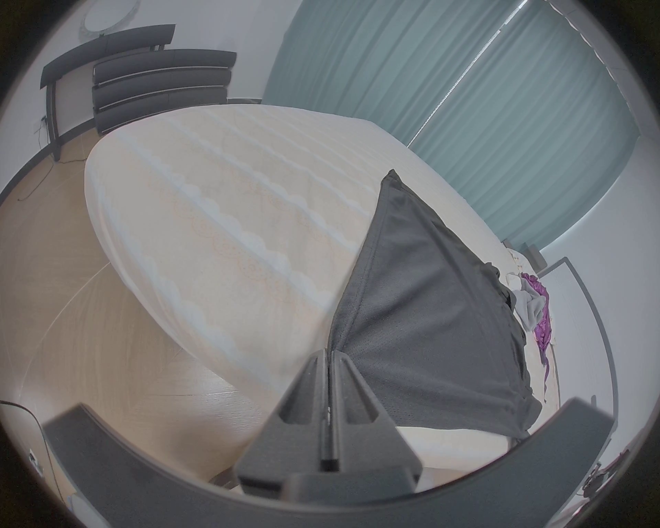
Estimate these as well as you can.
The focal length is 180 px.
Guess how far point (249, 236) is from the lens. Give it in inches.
5.9 inches

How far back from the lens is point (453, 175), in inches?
49.0 inches

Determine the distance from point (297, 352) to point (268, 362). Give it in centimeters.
2.2 centimeters

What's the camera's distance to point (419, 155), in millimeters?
1286 millimeters

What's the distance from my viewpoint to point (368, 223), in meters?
0.243 meters

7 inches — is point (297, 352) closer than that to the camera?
Yes

